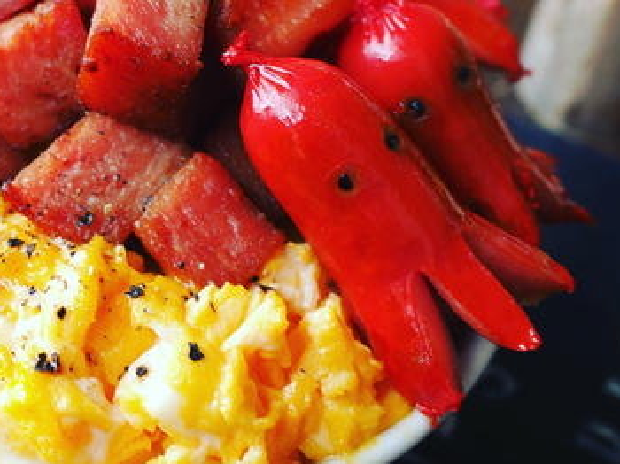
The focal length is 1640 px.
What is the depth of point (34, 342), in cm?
27.0
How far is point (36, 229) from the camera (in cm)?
28.7
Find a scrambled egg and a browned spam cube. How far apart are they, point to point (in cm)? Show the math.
Scrambled egg: pixel (68, 349), depth ~ 26.9 cm
Browned spam cube: pixel (94, 179), depth ~ 28.3 cm
Difference across the image ~ 2.9 cm
Depth difference = 28.3 - 26.9 = 1.4 cm
Distance = sqrt(difference across the image**2 + depth difference**2) = sqrt(2.9**2 + 1.4**2) = 3.2 cm
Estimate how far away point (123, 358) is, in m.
0.274
